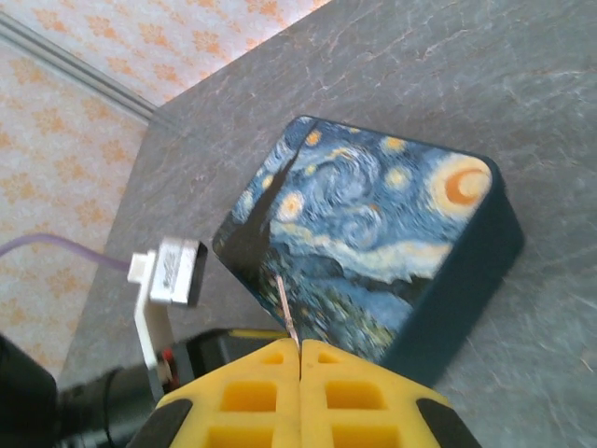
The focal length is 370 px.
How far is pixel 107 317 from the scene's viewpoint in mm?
575

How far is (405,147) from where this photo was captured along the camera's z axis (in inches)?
8.10

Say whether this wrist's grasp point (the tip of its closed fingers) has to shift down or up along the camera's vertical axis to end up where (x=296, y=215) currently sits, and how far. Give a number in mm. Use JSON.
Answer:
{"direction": "up", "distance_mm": 39}

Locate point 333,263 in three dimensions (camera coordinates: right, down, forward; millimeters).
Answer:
(18, 25, 212)

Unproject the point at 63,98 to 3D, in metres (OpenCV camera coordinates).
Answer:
(-0.473, -0.243, 0.716)

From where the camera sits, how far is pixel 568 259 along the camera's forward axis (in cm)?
20.0

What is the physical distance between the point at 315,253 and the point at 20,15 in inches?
29.69

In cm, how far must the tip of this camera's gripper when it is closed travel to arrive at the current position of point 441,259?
10.1

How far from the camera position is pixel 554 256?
205 millimetres

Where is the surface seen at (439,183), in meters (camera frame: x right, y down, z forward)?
(0.069, -0.019, 0.184)

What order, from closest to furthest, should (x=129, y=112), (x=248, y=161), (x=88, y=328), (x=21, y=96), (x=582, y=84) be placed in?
1. (x=582, y=84)
2. (x=248, y=161)
3. (x=88, y=328)
4. (x=21, y=96)
5. (x=129, y=112)

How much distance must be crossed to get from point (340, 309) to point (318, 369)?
0.409ft

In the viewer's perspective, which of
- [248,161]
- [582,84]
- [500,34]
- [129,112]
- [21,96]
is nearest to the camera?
[582,84]

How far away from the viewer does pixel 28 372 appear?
17.7 cm

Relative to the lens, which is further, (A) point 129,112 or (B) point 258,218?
(A) point 129,112

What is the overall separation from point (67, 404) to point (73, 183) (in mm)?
630

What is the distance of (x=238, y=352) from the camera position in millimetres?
203

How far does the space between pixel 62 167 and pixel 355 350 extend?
0.74 m

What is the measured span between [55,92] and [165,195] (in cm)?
35.4

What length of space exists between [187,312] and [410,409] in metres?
0.41

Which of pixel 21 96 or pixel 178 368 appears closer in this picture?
pixel 178 368

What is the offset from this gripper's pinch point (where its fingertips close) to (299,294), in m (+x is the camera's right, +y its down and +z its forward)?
(-0.002, 0.009, 0.128)

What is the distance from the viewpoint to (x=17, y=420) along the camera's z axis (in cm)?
16.8

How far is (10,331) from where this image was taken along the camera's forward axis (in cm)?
62.3

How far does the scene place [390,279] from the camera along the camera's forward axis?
0.603 ft

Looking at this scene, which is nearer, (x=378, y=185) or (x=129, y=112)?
(x=378, y=185)

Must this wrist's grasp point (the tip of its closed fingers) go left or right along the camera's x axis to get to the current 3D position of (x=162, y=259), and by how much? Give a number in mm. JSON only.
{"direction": "left", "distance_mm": 86}
